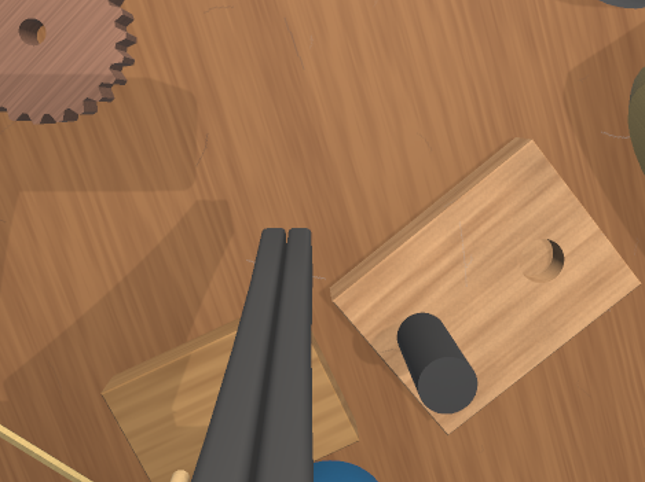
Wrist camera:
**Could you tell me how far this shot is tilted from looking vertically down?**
12°

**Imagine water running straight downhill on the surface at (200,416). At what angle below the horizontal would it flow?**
0°

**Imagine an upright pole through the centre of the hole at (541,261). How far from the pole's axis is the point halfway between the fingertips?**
7.8 centimeters

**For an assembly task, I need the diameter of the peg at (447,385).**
1.5 centimeters

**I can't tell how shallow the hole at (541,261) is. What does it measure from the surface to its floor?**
0.9 centimeters

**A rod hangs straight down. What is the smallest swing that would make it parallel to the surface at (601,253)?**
90°

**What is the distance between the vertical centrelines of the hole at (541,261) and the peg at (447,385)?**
4.3 centimeters

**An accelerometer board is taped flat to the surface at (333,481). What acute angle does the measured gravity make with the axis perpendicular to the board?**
86°

